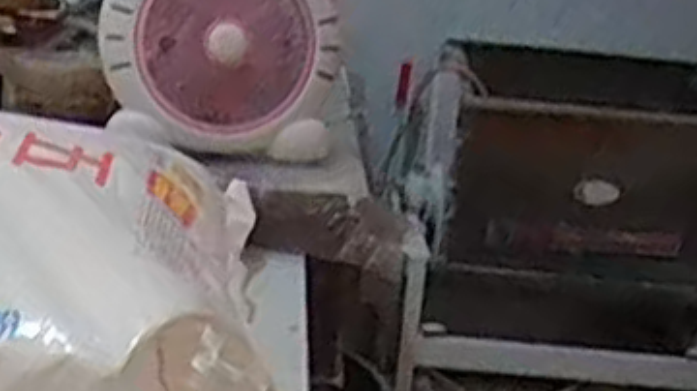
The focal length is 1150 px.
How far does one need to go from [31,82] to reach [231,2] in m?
0.243

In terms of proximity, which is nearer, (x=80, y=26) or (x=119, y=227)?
(x=119, y=227)

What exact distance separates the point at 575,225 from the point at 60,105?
1.084 meters

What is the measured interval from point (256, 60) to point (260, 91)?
37 mm

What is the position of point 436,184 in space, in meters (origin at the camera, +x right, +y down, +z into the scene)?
(0.187, -0.023, 2.450)

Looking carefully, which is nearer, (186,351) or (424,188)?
(186,351)

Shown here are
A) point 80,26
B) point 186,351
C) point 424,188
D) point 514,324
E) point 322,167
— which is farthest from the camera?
point 424,188

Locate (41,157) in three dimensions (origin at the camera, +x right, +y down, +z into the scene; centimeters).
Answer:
(-23.5, -2.9, 87.0)

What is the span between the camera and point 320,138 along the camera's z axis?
4.306ft

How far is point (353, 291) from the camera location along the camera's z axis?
124.0 cm

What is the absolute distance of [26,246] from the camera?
2.539 ft

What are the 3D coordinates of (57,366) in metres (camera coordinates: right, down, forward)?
(-0.178, 0.104, 0.696)

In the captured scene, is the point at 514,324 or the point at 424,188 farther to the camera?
the point at 424,188

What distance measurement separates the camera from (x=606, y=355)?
6.994ft

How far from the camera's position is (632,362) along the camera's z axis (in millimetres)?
2158

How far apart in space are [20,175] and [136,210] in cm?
8.9

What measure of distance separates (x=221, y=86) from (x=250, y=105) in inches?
1.58

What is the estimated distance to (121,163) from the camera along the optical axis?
912 mm

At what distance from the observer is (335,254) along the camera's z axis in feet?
3.904

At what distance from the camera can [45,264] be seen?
763 millimetres

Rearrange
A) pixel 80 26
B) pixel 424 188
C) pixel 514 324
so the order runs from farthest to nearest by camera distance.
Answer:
pixel 424 188, pixel 514 324, pixel 80 26

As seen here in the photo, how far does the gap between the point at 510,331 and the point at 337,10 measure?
98.1 centimetres

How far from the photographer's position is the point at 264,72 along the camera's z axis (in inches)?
50.04
